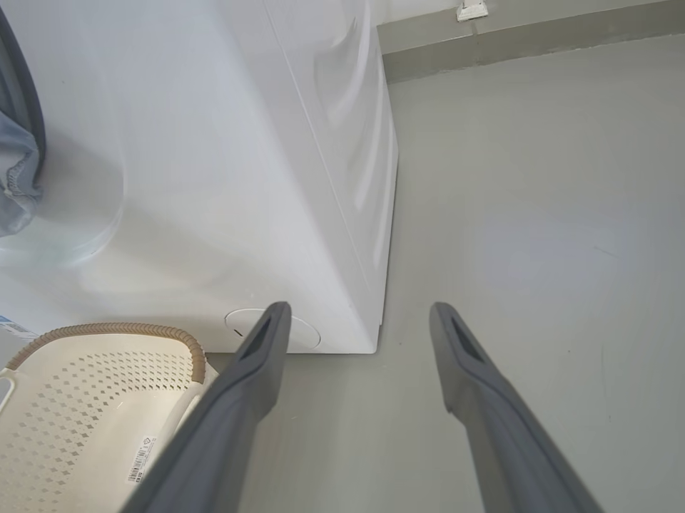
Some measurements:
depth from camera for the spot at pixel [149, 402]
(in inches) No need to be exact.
19 inches
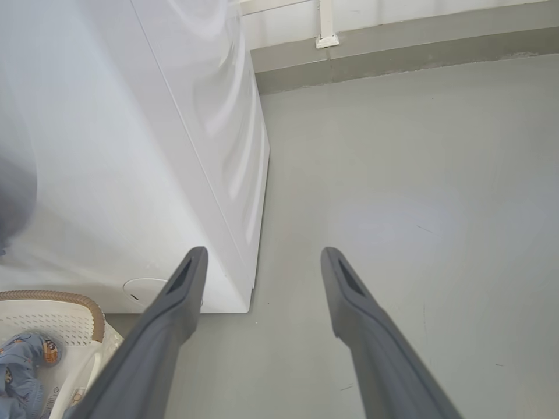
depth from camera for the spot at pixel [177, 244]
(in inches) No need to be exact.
11 inches
